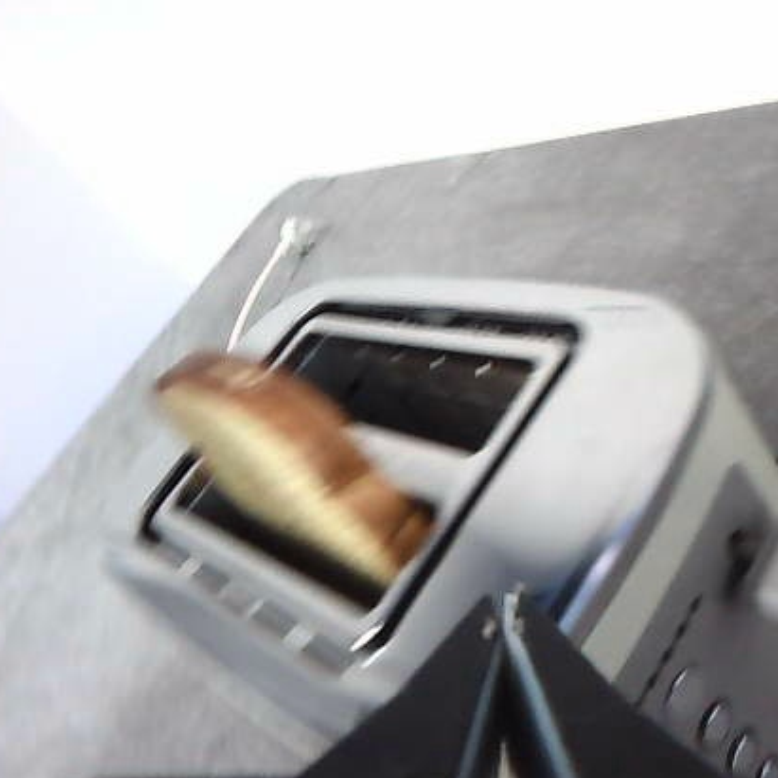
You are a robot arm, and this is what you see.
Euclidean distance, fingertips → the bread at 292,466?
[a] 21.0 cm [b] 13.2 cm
[b]
